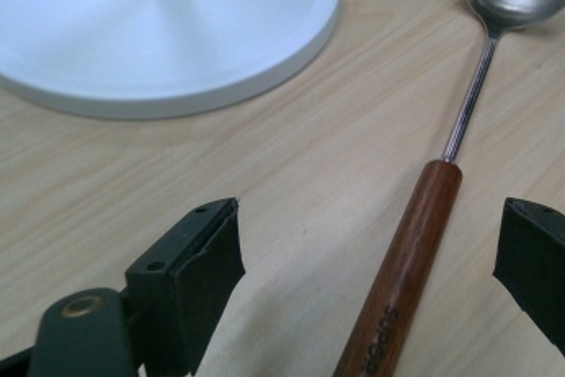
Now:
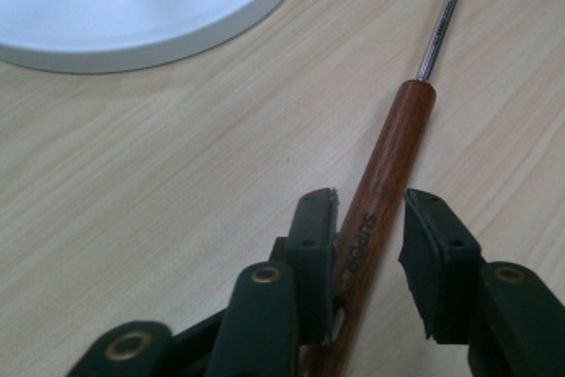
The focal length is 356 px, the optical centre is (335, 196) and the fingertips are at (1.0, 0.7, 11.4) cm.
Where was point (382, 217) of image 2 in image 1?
[405, 312]
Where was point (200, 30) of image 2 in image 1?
[227, 85]
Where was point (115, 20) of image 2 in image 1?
[142, 69]
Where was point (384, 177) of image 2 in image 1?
[407, 264]
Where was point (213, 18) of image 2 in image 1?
[242, 75]
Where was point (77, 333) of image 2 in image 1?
out of view
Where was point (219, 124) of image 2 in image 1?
[236, 185]
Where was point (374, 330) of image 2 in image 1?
out of view
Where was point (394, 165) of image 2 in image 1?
[418, 252]
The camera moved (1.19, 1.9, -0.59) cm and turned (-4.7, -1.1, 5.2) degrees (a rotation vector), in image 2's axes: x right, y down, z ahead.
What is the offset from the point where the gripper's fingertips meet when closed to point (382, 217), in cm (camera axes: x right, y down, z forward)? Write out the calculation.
In image 1: (405, 312)
Lens distortion: small
Corrected for the turn = (405, 312) rotated by (4.7, 1.1, -5.2) degrees = (419, 274)
Shift in y = 274 - 217 = 57 px
Pixels from centre = 274 - 196 = 78 px
Depth = (focal length × move down - pixels from centre × move ahead) / shift = (356 × 1.9 - 78 × (-0.59)) / 57 = (676.4 - (-46.02)) / 57 = 722.42 / 57 = 12.7 cm
Right of the camera = (x - centre x) × depth / focal length = (382 - 335) × 12.7 / 356 = 1.7 cm
Down from the camera = (y - centre y) × depth / focal length = (217 - 196) × 12.7 / 356 = 0.7 cm
From the fingertips = (right, down, depth) - fingertips = (1.7, 0.7, 12.7) - (1.0, 0.7, 11.4) = (0.7, 0.0, 1.3) cm
Would the fingertips close on that exact spot? maybe
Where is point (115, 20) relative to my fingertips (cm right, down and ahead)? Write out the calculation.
In image 1: (142, 69)
Lens distortion: small
Corrected for the turn = (142, 69) rotated by (4.7, 1.1, -5.2) degrees = (133, 55)
Shift in y = 55 - 20 = 35 px
Pixels from centre = 55 - 196 = -141 px
Depth = (focal length × move down - pixels from centre × move ahead) / shift = (356 × 1.9 - (-141) × (-0.59)) / 35 = (676.4 - 83.19) / 35 = 593.21 / 35 = 16.9 cm
Right of the camera ≈ -10.6 cm
Down from the camera ≈ -8.5 cm
From the fingertips = (right, down, depth) - fingertips = (-10.6, -8.5, 16.9) - (1.0, 0.7, 11.4) = (-11.6, -9.2, 5.5) cm
Would the fingertips close on that exact spot? no
